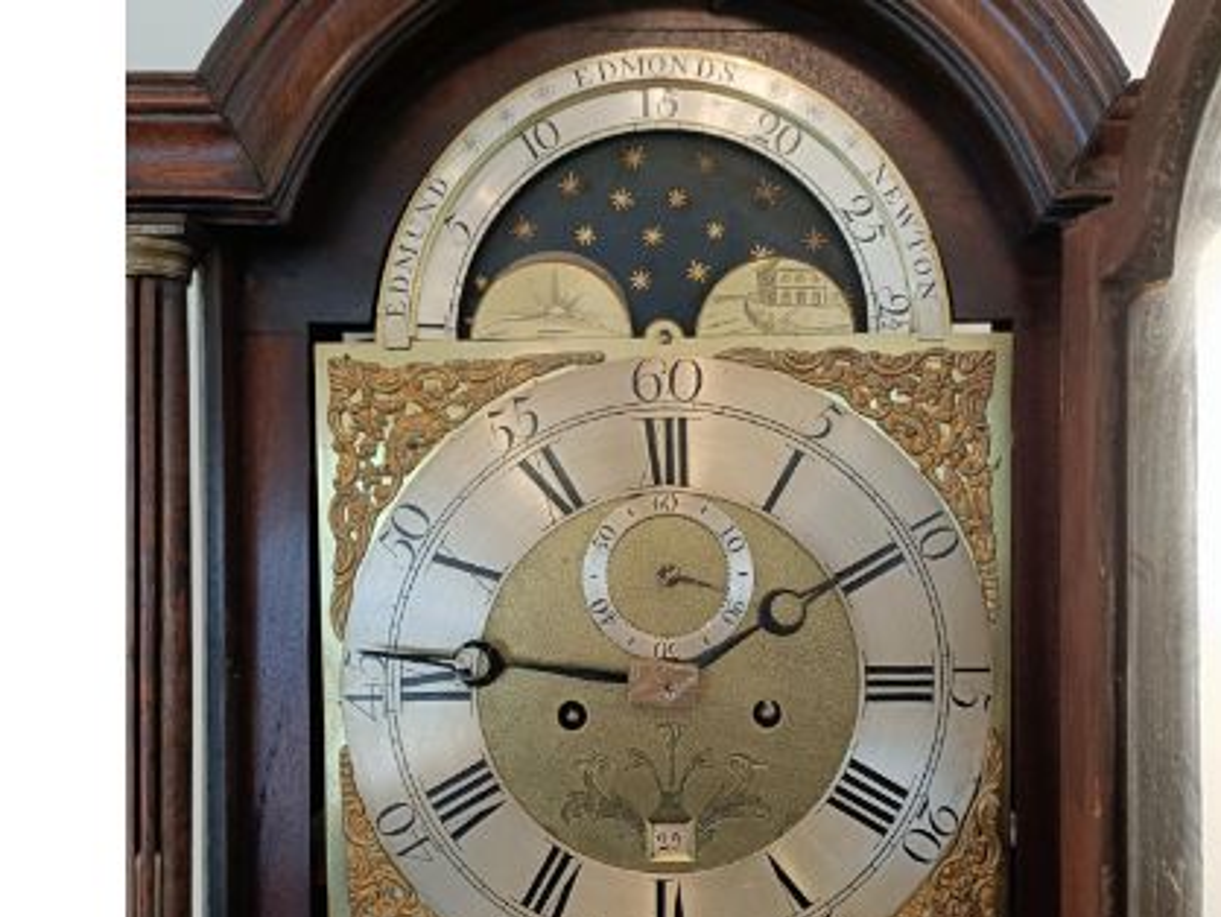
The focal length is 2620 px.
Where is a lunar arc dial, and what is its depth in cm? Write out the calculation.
Location: (664, 109)
Opposite edges: (413, 197), (904, 179)
Size in pixels = √((904 − 413)² + (197 − 179)²) = 491 px
Actual size ≈ 21.7 cm
Depth = focal length × actual size / size in pixels = 2620 × 21.7 / 491 = 115.8 cm
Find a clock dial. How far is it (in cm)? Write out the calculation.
Location: (684, 722)
Opposite edges: (427, 903), (906, 459)
Size in pixels = √((906 − 427)² + (903 − 459)²) = 653 px
Actual size ≈ 28.7 cm
Depth = focal length × actual size / size in pixels = 2620 × 28.7 / 653 = 115.2 cm
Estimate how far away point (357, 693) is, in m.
1.154
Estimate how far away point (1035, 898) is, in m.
1.143
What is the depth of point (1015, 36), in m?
1.097
